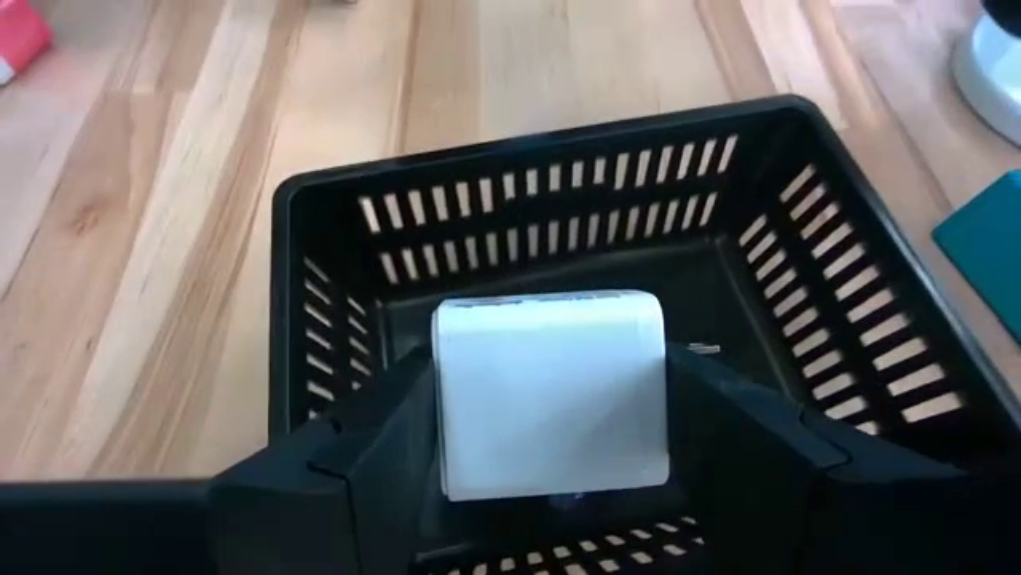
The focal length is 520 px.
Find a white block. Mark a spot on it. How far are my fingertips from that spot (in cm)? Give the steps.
Where the fingertips would meet: at (558, 371), depth ≈ 10.9 cm
White block: at (551, 360), depth ≈ 9.8 cm
Forward = object depth - fingertip depth = 9.8 - 10.9 = -1.1 cm
Right of the fingertips ≈ -0.2 cm
Down from the fingertips ≈ -0.4 cm
Total distance = sqrt(forward^2 + right^2 + down^2) = sqrt((-1.1)^2 + (-0.2)^2 + (-0.4)^2) = 1.2 cm
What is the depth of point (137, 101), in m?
0.230
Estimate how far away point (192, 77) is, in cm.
23.6
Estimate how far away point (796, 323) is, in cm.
16.0
